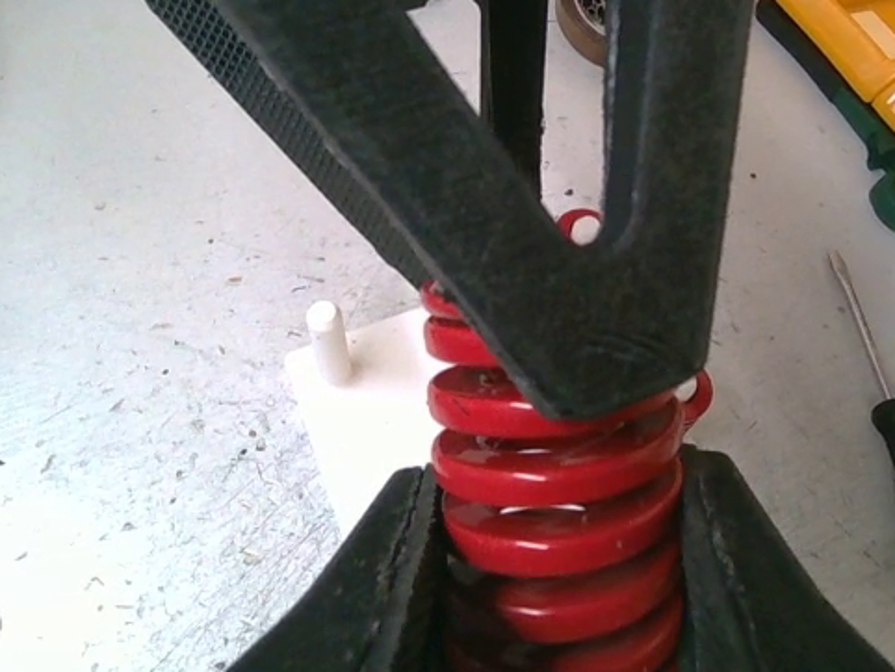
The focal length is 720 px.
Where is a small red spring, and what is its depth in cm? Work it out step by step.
Position in the image: (567, 594)
Endpoints: (444, 491), (680, 491)
Span in pixels = 680 - 444 = 236 px
Actual span ≈ 2.7 cm
Depth = focal length * actual span / span in pixels = 720 * 2.7 / 236 = 8.2 cm
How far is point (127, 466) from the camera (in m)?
0.302
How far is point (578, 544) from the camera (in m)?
0.076
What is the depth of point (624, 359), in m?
0.071
